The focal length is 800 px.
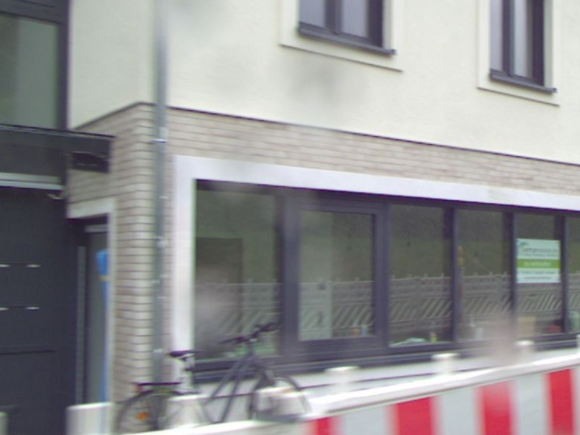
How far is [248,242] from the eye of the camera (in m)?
9.59

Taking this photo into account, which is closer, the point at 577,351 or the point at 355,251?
the point at 577,351

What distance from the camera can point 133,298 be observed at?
6584 millimetres

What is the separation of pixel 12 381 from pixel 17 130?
2.14 m

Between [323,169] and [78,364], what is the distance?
291 cm

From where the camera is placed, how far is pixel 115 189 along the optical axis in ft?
22.8

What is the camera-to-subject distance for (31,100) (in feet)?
30.3

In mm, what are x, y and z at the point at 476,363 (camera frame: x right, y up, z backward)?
(1987, -1487, -8320)

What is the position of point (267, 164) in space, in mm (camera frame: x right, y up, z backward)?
(-173, 443, -7076)

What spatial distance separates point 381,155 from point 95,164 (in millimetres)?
2603

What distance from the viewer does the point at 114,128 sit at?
23.0 ft

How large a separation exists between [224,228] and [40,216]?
2300mm

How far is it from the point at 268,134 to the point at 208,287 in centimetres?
394

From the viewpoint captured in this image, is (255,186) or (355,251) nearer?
(255,186)

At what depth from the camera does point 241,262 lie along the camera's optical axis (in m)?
9.72

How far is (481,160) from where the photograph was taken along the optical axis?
336 inches

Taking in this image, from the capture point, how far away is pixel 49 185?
7.67 meters

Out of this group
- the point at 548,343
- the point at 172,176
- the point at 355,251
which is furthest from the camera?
the point at 355,251

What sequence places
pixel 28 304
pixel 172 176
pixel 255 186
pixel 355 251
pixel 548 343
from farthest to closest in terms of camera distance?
pixel 355 251, pixel 548 343, pixel 28 304, pixel 255 186, pixel 172 176

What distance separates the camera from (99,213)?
7.47 meters

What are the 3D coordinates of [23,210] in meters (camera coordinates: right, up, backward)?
(-2.36, 0.06, -7.67)

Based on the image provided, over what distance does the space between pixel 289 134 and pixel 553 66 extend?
390cm

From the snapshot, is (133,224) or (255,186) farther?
(255,186)
